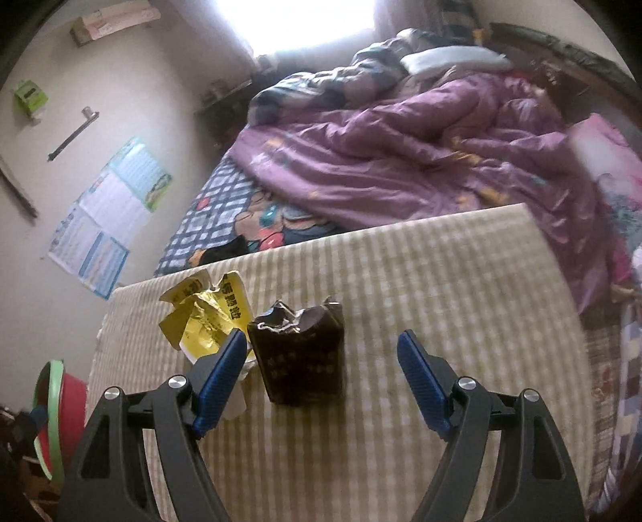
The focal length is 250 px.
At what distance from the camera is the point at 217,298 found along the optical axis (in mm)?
147

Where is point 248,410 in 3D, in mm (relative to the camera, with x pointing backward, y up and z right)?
(-139, -92, -48)

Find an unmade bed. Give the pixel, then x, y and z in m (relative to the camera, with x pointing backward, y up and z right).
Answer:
(401, 169), at (-0.656, 0.298, 0.234)

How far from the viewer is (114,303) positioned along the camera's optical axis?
0.272 meters

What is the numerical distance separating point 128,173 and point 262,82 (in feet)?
4.725

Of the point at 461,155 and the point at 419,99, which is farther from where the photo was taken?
the point at 419,99

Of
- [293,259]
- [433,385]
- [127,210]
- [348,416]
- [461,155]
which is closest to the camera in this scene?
[433,385]

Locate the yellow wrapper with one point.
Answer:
(204, 317)

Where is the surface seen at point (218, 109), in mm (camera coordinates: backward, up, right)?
(-2078, 1746, -1118)

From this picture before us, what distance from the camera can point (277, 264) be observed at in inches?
7.84

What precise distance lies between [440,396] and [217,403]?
7.7 centimetres

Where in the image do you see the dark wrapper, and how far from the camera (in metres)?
(301,357), 0.121 metres

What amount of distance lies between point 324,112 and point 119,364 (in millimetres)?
1233

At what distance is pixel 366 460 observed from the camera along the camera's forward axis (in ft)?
0.339

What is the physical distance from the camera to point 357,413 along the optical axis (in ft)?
0.396

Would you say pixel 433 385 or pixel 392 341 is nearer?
pixel 433 385

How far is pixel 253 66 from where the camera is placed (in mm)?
1753

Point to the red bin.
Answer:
[60, 406]

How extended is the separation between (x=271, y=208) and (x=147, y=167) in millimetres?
1496

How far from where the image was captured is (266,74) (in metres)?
1.727

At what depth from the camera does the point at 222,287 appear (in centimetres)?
15.3

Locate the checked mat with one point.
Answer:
(421,281)
